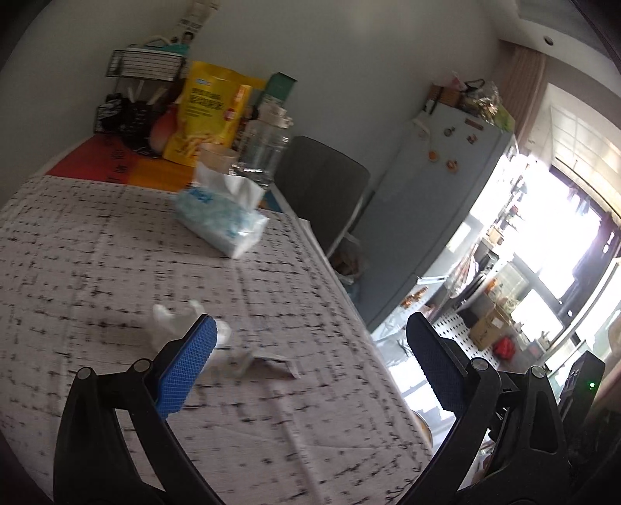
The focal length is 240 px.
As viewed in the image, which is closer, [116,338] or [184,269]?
[116,338]

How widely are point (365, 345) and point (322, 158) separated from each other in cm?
79.1

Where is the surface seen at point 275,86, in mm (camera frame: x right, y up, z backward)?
(-125, 597, -725)

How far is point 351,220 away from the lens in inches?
31.84

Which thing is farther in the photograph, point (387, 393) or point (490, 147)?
point (490, 147)

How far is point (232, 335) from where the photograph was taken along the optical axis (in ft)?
0.846

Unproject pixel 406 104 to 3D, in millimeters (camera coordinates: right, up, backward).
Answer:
(513, 765, -1025)

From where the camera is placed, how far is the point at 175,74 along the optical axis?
506 mm

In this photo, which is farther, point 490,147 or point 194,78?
point 490,147

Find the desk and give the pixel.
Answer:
(97,253)

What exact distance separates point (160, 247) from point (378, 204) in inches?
47.36

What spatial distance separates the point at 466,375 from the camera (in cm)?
6.3

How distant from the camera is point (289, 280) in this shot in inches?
15.50

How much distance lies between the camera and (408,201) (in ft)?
3.789

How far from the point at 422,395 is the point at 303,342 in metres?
1.441

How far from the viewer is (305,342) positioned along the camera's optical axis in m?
0.301

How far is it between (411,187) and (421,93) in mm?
556

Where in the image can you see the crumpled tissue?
[167,321]

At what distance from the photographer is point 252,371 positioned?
0.231 meters
